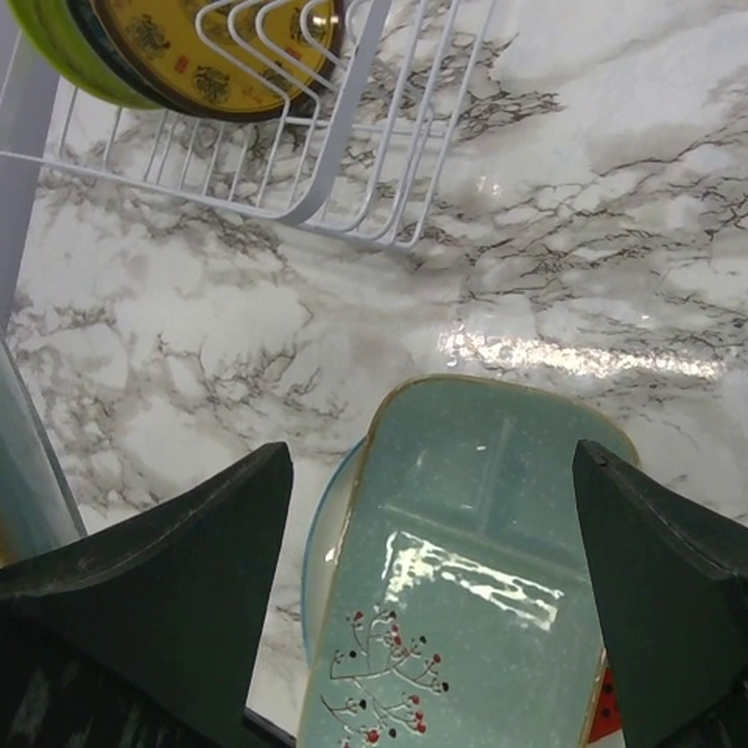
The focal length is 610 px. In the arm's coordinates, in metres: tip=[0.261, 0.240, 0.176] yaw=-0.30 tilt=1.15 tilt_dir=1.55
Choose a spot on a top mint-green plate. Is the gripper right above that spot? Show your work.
Top mint-green plate: pixel (458, 608)
Going straight down, the gripper lands at: (620, 476)
Error right in the image ~ -0.070 m
Error up in the image ~ -0.059 m
Image right, in the arm's axes = (cos(yaw), sin(yaw)) = (cos(-0.30), sin(-0.30)) = (0.955, -0.296)
Image up, in the arm's axes = (-sin(yaw), cos(yaw)) = (0.296, 0.955)
Move = error right * image right + error up * image up = -0.070 * (0.955, -0.296) + (-0.059) * (0.296, 0.955) = (-0.084, -0.036) m
Goal = tip + move = (0.261, 0.240) + (-0.084, -0.036) = (0.177, 0.204) m
Length of the move = sqrt((-0.084)**2 + (-0.036)**2) = 0.091 m
Lined up (within 0.02 m)? 0.091 >= 0.02, so no
